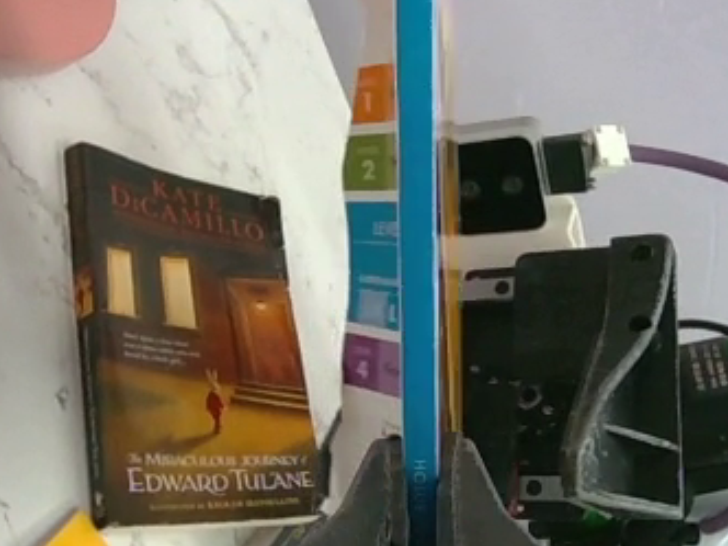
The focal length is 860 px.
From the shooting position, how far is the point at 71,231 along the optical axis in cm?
44.5

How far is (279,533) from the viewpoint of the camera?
0.467 m

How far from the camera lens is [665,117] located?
775 mm

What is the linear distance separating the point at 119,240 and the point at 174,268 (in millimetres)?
34

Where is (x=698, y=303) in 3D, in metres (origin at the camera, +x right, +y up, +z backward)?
(0.317, -0.029, -0.792)

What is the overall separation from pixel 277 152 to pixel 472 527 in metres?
0.584

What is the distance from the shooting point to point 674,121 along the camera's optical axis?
0.773 m

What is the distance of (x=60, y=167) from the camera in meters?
0.456

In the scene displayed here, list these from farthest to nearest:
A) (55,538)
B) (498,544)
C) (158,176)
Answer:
(158,176) > (55,538) > (498,544)

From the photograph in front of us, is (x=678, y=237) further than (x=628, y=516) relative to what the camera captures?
Yes

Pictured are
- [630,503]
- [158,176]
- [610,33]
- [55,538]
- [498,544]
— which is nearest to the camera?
[498,544]

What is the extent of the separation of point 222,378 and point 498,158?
0.202 meters

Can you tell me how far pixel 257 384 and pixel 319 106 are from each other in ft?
1.149

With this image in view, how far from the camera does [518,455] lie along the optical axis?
1.002ft

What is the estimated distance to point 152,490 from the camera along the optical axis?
40.2 centimetres

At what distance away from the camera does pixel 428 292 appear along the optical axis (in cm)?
12.1

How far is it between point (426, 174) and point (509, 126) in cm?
23.1

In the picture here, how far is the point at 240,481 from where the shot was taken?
0.440 m

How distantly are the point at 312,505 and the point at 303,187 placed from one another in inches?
11.55

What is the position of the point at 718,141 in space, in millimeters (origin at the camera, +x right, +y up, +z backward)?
(319, 119, -761)

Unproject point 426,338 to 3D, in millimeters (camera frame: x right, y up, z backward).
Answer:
(9, -9, -122)

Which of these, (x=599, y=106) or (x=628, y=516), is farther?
(x=599, y=106)

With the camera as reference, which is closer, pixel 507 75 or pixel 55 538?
pixel 55 538
